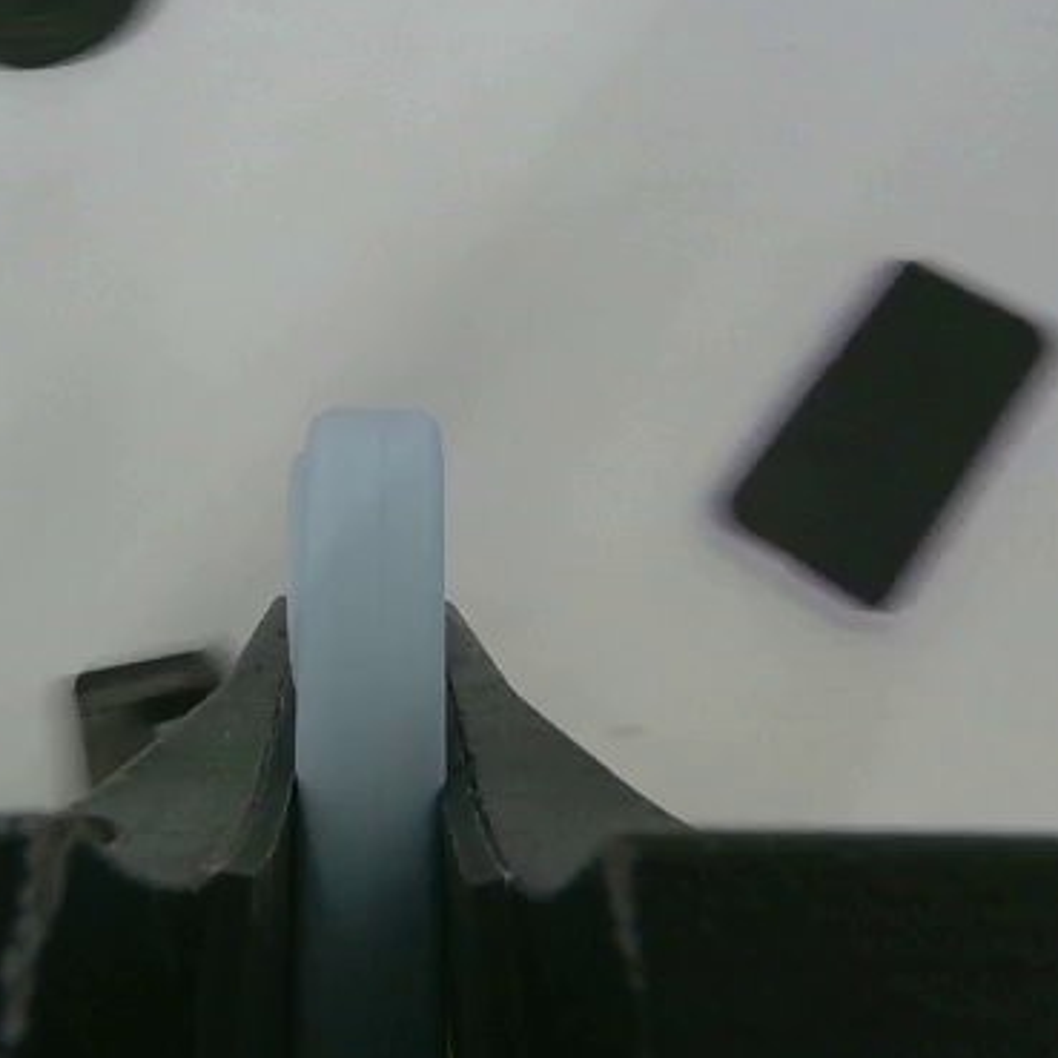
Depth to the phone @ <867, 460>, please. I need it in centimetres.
Approximately 39.9 cm

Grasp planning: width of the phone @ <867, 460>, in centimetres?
Approximately 6.1 cm

